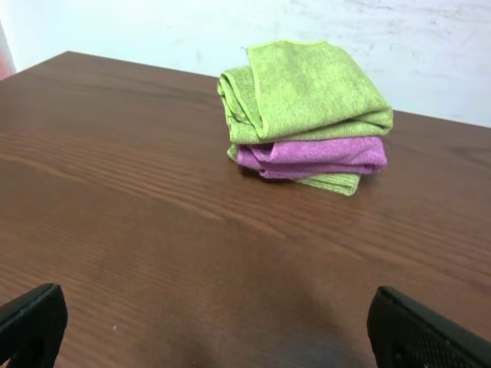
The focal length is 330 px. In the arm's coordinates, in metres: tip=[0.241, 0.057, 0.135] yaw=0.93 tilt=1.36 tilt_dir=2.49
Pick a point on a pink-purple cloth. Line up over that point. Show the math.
Pink-purple cloth: pixel (292, 158)
Going straight down, the gripper lands: below the image
Gap right in the image ≈ 0.081 m
Gap up in the image ≈ 0.215 m
Image right, in the arm's axes = (cos(yaw), sin(yaw)) = (cos(0.93), sin(0.93)) = (0.598, 0.802)
Image up, in the arm's axes = (-sin(yaw), cos(yaw)) = (-0.802, 0.598)
Move = gap right · image right + gap up · image up = 0.081 · (0.598, 0.802) + 0.215 · (-0.802, 0.598) = (-0.124, 0.194) m
Goal = tip + move = (0.241, 0.057) + (-0.124, 0.194) = (0.117, 0.251) m
Distance to move = √((-0.124)² + 0.194²) = 0.230 m
Lined up to begin with (within 0.02 m)? 0.230 ≥ 0.02, so no
